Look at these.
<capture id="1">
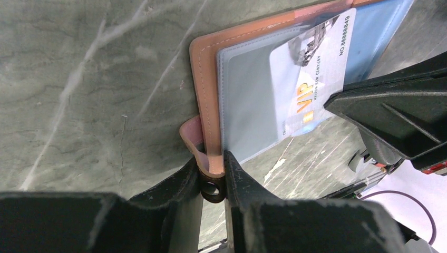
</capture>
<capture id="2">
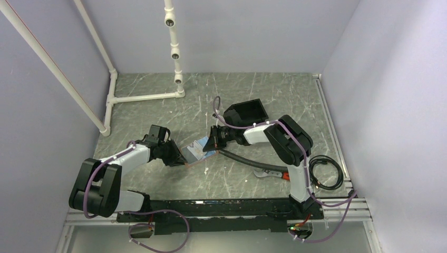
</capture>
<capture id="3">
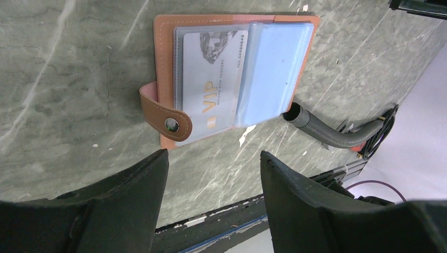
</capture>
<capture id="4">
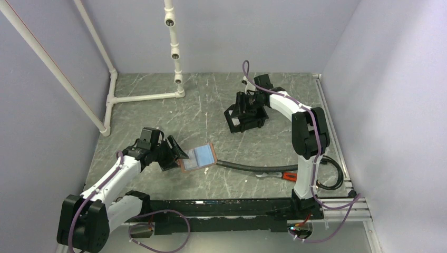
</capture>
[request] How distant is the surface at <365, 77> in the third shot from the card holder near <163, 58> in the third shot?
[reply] approximately 35.5 centimeters
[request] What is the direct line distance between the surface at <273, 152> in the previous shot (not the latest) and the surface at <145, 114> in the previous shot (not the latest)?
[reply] approximately 21.1 centimeters
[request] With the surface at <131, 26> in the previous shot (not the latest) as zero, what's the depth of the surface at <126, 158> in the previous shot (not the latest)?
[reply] approximately 4.7 centimeters
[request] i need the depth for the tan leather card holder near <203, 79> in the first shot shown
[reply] approximately 10.8 centimeters
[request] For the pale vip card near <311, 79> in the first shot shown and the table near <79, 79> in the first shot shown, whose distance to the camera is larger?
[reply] the pale vip card
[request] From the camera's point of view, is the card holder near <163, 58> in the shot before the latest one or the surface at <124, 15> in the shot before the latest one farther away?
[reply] the card holder near <163, 58> in the shot before the latest one
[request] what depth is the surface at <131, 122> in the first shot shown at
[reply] approximately 10.7 centimeters
